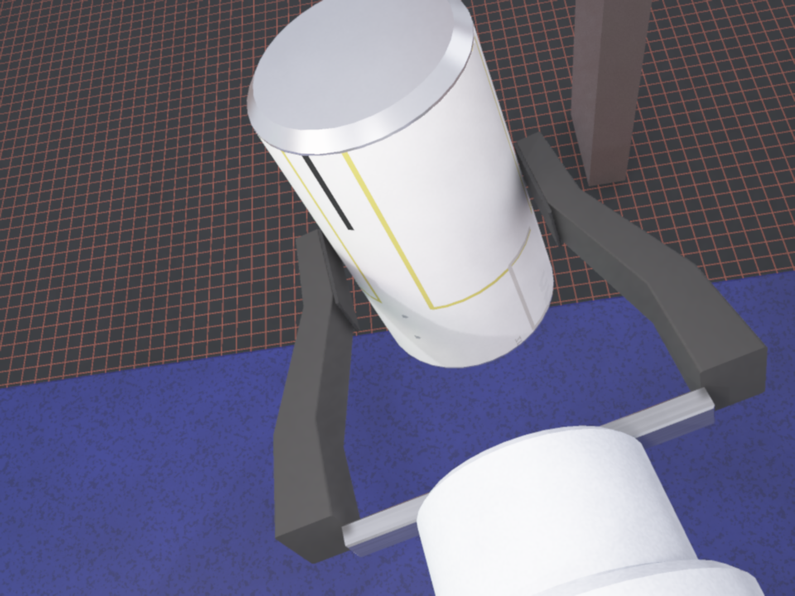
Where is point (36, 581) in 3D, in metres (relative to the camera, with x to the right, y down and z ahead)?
(-0.212, 0.166, 0.461)

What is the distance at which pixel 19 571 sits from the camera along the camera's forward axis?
46.6cm

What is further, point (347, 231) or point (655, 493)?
point (347, 231)

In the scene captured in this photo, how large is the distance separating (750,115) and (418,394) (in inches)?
50.10

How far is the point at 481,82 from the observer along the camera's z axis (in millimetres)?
208

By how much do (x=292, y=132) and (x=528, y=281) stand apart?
0.102 meters

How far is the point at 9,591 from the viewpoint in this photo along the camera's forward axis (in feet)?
1.513

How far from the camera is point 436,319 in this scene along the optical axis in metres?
0.257

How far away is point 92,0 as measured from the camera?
1973 millimetres

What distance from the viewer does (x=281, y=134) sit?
0.203 m

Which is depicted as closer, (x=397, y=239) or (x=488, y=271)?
(x=397, y=239)

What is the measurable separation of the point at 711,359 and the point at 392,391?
1.022 ft

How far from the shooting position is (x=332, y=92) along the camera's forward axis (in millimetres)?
203

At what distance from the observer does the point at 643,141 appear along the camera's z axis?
1501mm

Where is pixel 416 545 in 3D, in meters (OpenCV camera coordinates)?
(0.011, 0.137, 0.435)

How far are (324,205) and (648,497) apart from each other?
11.4cm

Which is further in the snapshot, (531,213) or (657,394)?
(657,394)
